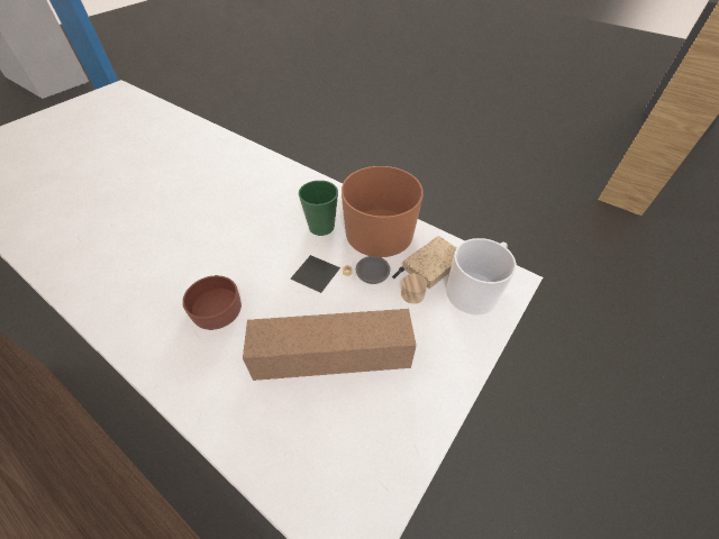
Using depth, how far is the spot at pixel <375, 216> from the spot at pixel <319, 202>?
about 0.159 m

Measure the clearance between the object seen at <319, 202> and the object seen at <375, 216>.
about 0.007 m

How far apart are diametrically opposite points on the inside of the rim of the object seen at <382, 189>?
about 0.132 m

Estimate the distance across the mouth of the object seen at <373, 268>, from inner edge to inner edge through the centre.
about 0.050 m

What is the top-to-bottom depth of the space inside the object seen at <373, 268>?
about 0.011 m

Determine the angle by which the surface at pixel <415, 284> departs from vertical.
about 90°

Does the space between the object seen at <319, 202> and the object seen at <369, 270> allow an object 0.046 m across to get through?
yes

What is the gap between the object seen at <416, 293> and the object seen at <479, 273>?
about 0.035 m

